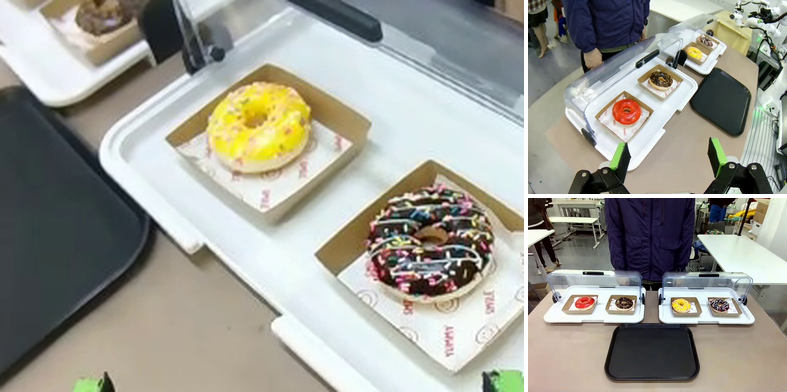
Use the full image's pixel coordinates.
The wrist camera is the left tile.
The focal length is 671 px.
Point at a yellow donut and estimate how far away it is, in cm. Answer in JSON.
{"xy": [260, 125], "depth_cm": 58.9}
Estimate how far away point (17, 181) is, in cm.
63.1
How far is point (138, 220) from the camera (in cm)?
57.7
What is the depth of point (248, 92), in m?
0.605
